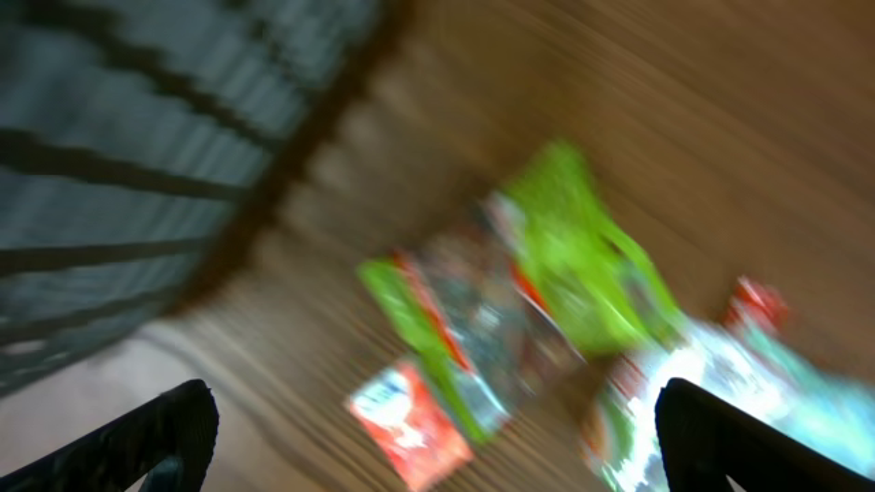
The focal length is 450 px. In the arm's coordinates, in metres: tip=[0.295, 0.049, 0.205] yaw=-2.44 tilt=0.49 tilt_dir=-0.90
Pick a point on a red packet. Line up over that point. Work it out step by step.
Red packet: at (405, 421)
Going straight down, the gripper lands at: (431, 306)
Error right in the picture ≈ -0.015 m
Error up in the picture ≈ -0.072 m
Picture right, in the arm's axes = (cos(yaw), sin(yaw)) = (cos(-2.44), sin(-2.44)) = (-0.764, -0.645)
Picture up, in the arm's axes = (-sin(yaw), cos(yaw)) = (0.645, -0.764)
Move = error right × picture right + error up × picture up = -0.015 × (-0.764, -0.645) + (-0.072) × (0.645, -0.764) = (-0.035, 0.065) m
New position = tip + move = (0.295, 0.049) + (-0.035, 0.065) = (0.260, 0.114) m
Length of the move = √((-0.035)² + 0.065²) = 0.074 m
Lined up before moving (within 0.02 m)? 0.074 ≥ 0.02, so no
